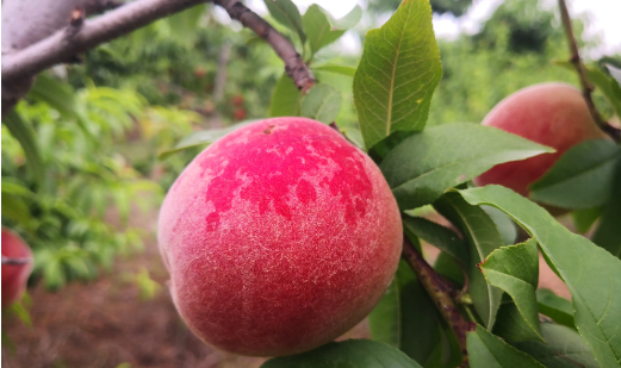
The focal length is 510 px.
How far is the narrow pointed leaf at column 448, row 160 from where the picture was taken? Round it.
17 cm
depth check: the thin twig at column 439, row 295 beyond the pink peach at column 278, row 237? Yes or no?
Yes
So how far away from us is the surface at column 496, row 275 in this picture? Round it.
13 cm
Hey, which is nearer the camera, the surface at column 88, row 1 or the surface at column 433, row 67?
The surface at column 433, row 67
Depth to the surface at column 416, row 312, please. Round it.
20 cm
